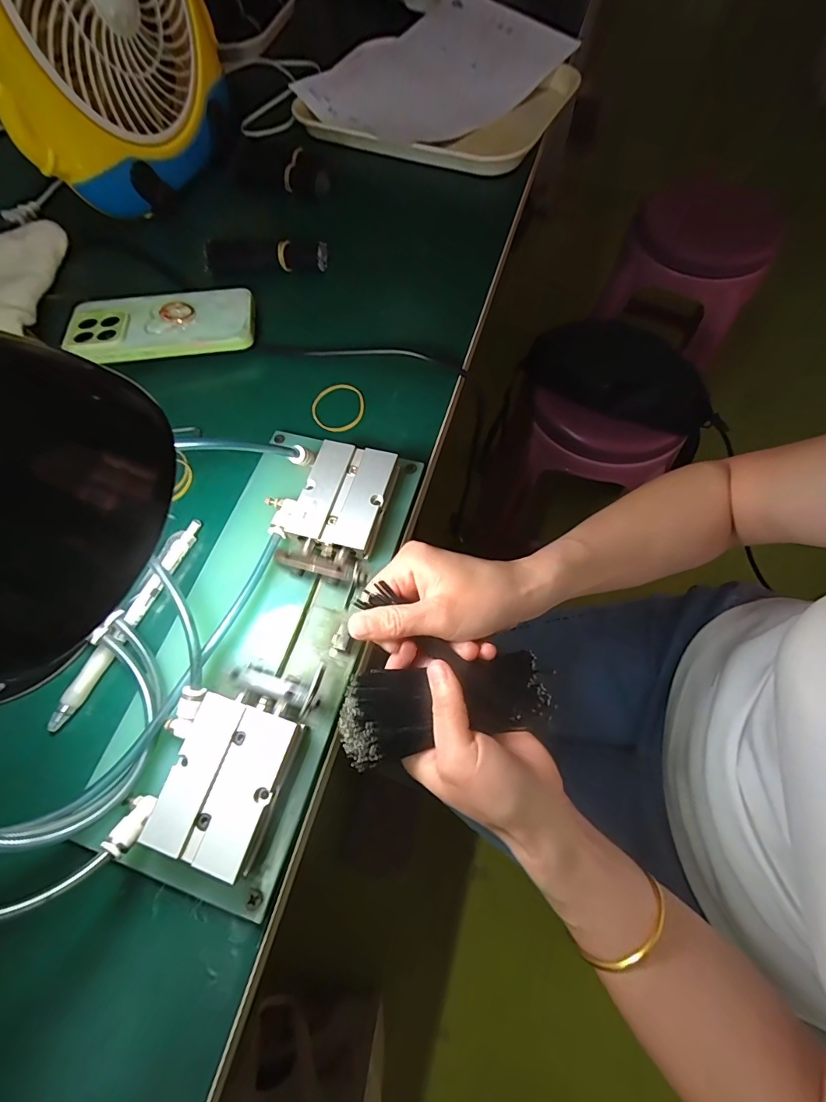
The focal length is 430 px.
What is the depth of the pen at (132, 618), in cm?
28.4
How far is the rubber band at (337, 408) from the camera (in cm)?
35.1
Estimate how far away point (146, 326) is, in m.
0.370
